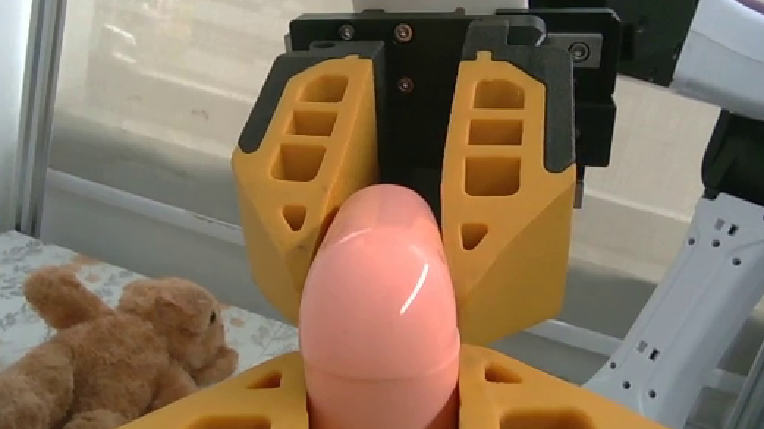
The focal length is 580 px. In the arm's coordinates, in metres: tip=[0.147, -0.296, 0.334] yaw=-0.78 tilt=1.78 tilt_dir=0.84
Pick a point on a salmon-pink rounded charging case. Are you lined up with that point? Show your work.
Salmon-pink rounded charging case: at (380, 336)
Spot straight below the gripper: (383, 381)
Offset right in the picture ~ -0.004 m
Offset up in the picture ~ -0.021 m (measured in the arm's xy plane; from this camera angle, the point appears above the landing spot)
Picture right, in the arm's axes = (cos(yaw), sin(yaw)) = (cos(-0.78), sin(-0.78)) = (0.711, -0.703)
Picture up, in the arm's axes = (-sin(yaw), cos(yaw)) = (0.703, 0.711)
Move = offset right * picture right + offset up * picture up = -0.004 * (0.711, -0.703) + (-0.021) * (0.703, 0.711) = (-0.018, -0.012) m
Target = tip + move = (0.147, -0.296) + (-0.018, -0.012) = (0.129, -0.308) m
Length of the move = sqrt((-0.018)**2 + (-0.012)**2) = 0.022 m
Lined up (within 0.02 m)? 0.022 >= 0.02, so no
